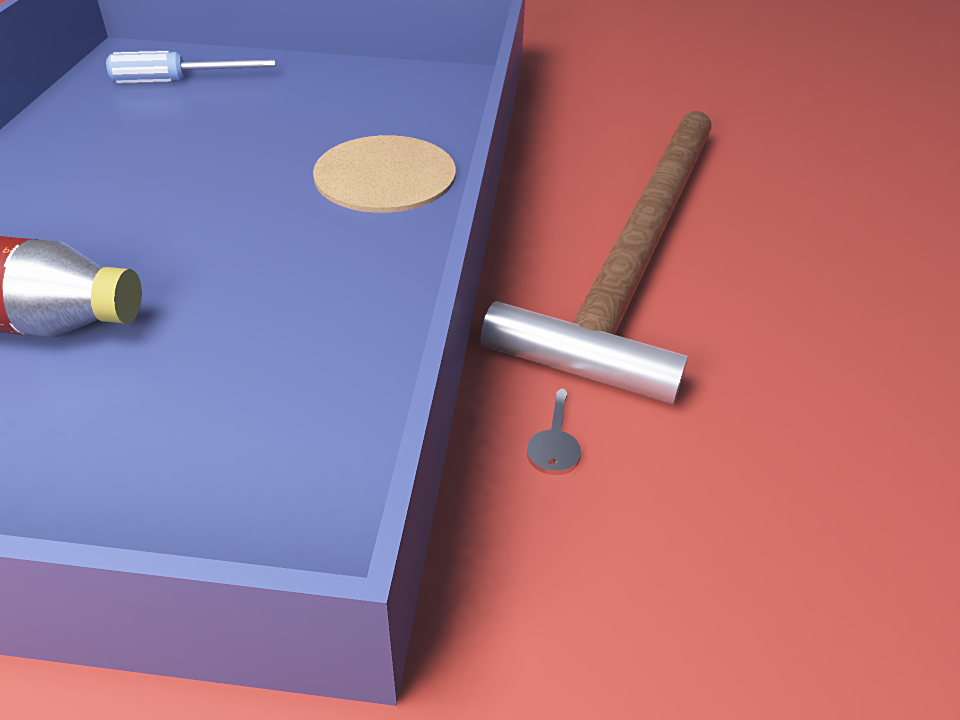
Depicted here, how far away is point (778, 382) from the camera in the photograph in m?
0.454

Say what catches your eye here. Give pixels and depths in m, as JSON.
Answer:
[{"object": "coaster", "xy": [384, 173], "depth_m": 0.595}, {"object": "hammer", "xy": [612, 293], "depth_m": 0.468}]

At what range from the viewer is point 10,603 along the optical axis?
0.971 feet

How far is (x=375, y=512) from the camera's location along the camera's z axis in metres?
0.379

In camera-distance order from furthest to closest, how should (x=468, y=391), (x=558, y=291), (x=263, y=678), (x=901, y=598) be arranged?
(x=558, y=291)
(x=468, y=391)
(x=901, y=598)
(x=263, y=678)

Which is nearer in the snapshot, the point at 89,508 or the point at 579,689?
the point at 579,689

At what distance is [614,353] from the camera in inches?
16.99

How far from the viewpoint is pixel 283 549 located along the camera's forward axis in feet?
1.191

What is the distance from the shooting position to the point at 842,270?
1.748ft

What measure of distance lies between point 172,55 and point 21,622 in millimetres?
532

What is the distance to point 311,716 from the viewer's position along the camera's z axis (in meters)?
0.312

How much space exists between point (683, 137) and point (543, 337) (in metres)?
0.255

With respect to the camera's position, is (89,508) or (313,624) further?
(89,508)

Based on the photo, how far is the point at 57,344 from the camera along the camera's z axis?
18.01 inches

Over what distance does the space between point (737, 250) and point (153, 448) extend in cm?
38.1

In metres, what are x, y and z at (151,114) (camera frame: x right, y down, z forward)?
(-0.266, -0.199, 0.661)

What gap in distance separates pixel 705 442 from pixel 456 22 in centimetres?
47.8

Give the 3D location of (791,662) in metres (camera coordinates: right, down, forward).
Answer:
(0.127, 0.123, 0.333)
